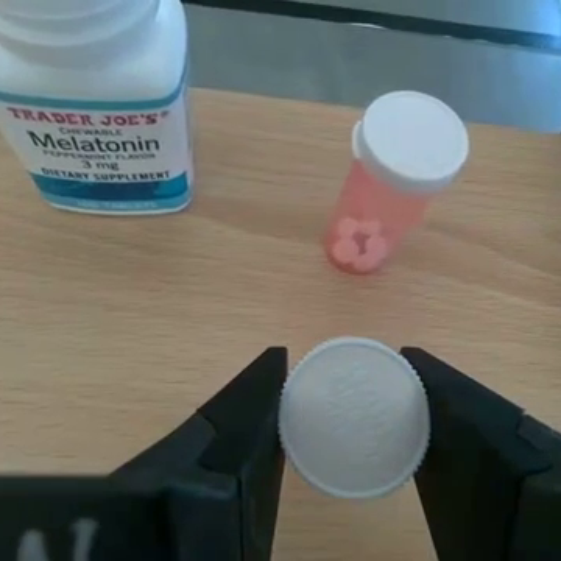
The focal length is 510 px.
Operator: If you widened the canvas to add room next to the pink bottle at (407, 134) on the side away from the white bottle at (75, 61), which edge would you extend, left or right? Return JSON.
Robot: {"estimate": "right"}
Operator: Which way would a fan aimed from the white bottle at (75, 61) at the pink bottle at (407, 134) push the air, right or left as seen by the camera? Return JSON.
Robot: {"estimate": "right"}
